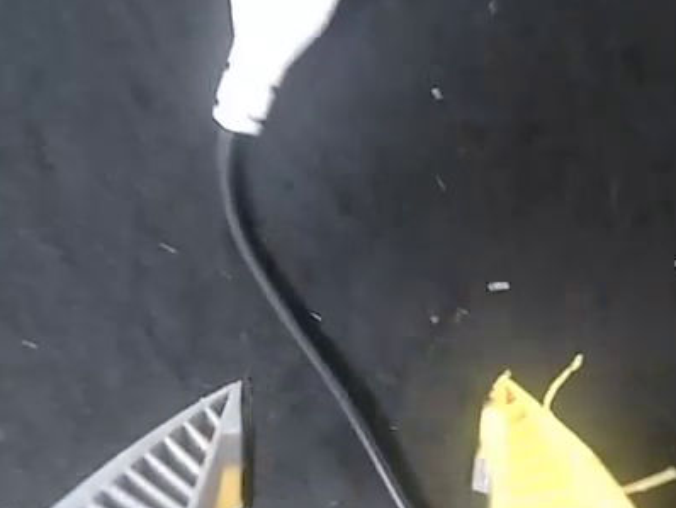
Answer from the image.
Depth to the spot at x=216, y=378, please.
Answer:
Approx. 7.0 inches.
How far does the white two-prong plug at pixel x=284, y=2 lie from the point of view of this shot?
Answer:
Approx. 6.7 inches.
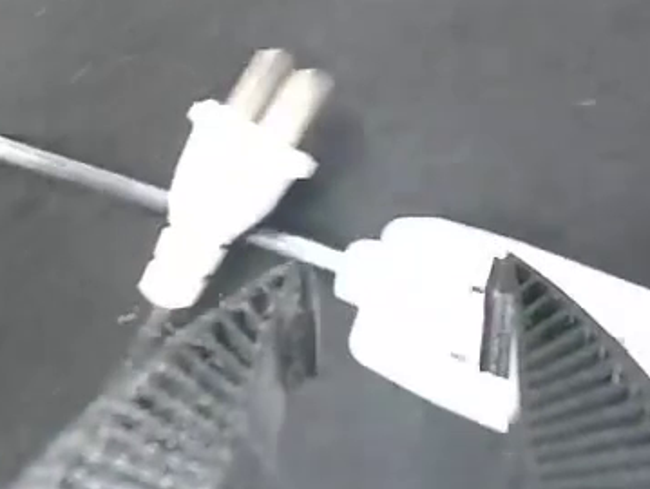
Depth to the loose two-prong plug at pixel x=227, y=194, please.
Answer:
Approx. 6.2 inches.
How far does the spot at x=192, y=87 lie from the point of view of this shot?
Answer:
Approx. 6.9 inches.
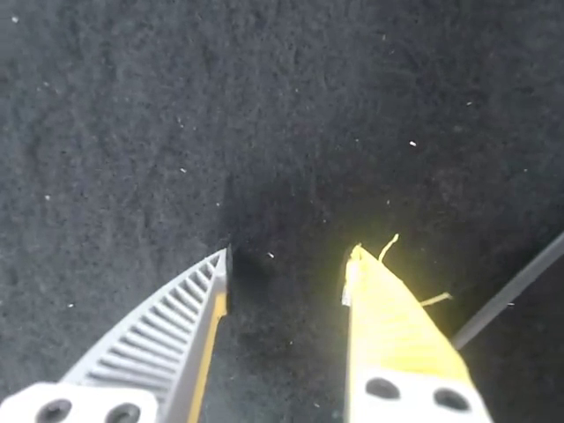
Depth to the black table at pixel x=133, y=106, please.
Answer:
Approx. 4.6 inches.
How far does the spot at x=547, y=73 lie from the point of view of this shot?
Answer:
Approx. 4.4 inches.
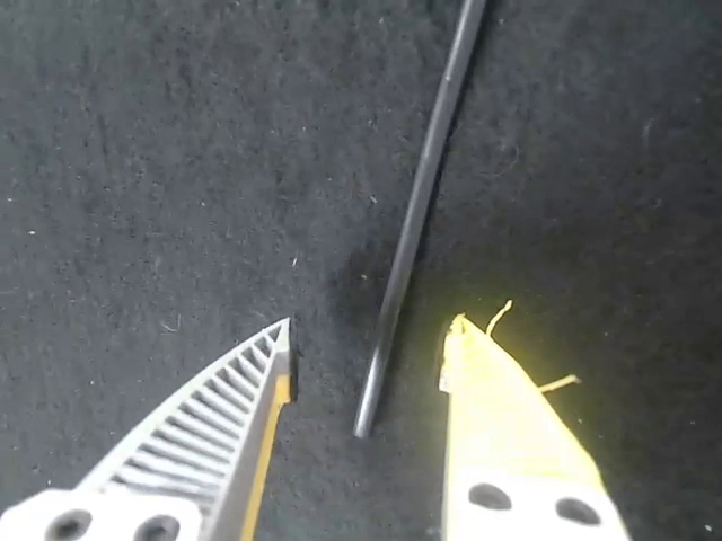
Depth to the spot at x=612, y=165, please.
Answer:
Approx. 4.4 inches.
How far does the spot at x=360, y=493 lie from the point of view of this shot?
Answer:
Approx. 6.1 inches.
